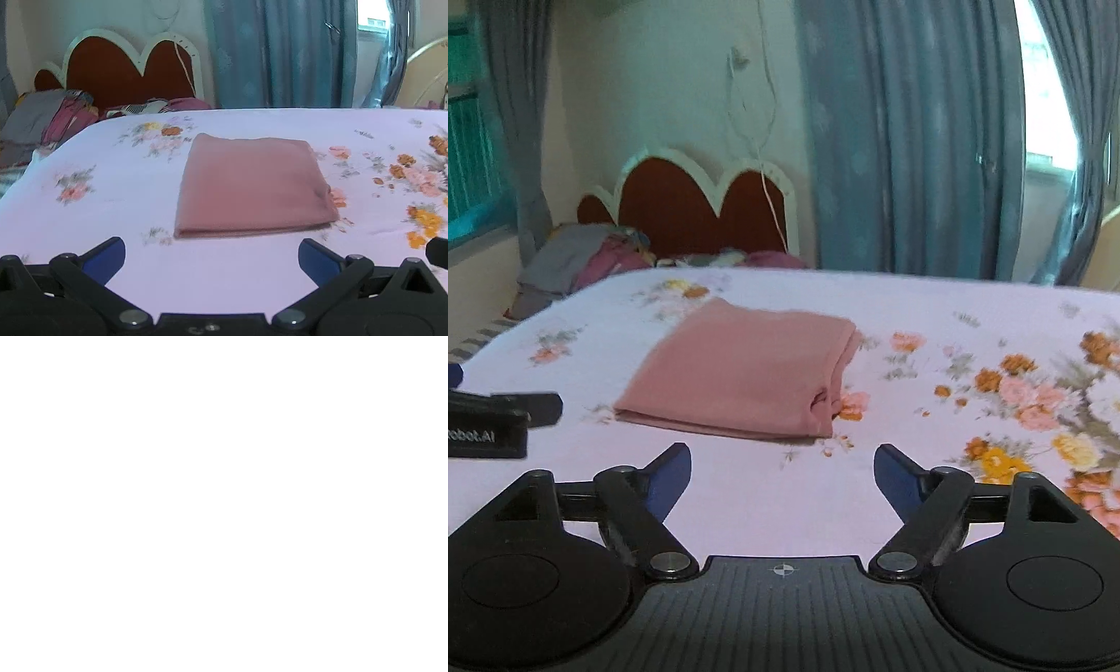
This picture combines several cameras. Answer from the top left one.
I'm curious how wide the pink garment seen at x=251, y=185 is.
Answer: Roughly 24.7 cm.
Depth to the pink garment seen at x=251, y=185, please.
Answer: Roughly 43.8 cm.
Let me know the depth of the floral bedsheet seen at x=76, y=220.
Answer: Roughly 43.6 cm.
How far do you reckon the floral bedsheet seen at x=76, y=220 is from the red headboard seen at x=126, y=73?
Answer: Roughly 140.7 cm.
